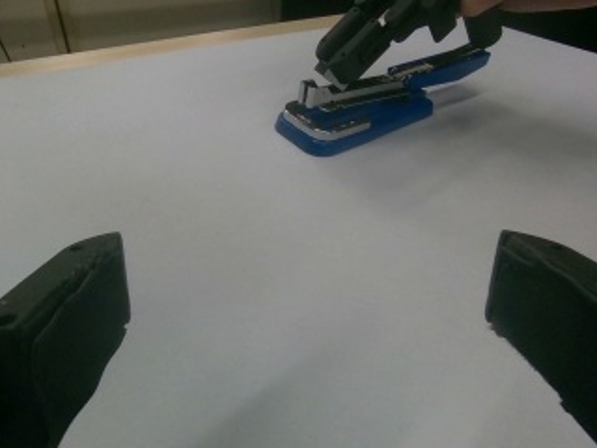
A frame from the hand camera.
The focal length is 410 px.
### i need the depth for point (543, 357)
A) 42 mm B) 80 mm
B)

### What's the distance from my viewpoint to point (303, 174)?
A) 263 mm B) 803 mm C) 460 mm D) 1404 mm
A)

### Give the depth of point (88, 27) relative to the camera.
A) 1288 mm B) 2083 mm C) 797 mm D) 493 mm
A)

### I'm trying to tell which is farther from the camera, point (155, 292) or point (275, 116).
A) point (155, 292) B) point (275, 116)
B)

